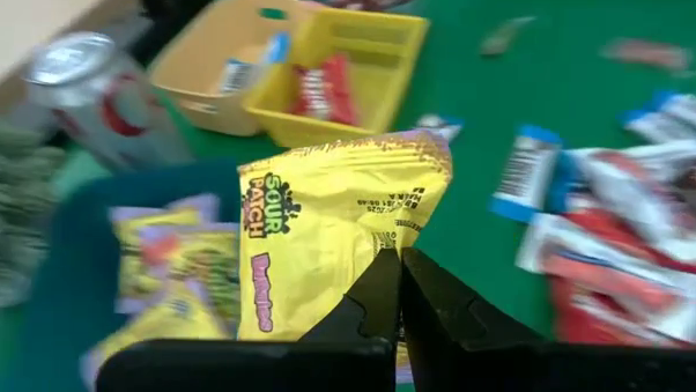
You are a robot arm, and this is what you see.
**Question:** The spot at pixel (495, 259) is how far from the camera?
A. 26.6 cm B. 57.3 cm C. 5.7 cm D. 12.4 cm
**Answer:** A

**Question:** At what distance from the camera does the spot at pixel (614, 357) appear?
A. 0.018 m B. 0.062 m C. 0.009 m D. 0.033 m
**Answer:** D

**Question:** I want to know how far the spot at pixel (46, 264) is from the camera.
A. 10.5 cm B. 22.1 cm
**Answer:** B

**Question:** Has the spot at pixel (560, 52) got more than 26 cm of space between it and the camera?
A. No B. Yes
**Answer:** B

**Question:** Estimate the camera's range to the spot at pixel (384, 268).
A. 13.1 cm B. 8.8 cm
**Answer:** B

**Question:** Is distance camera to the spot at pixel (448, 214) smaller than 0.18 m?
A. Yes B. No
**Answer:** B

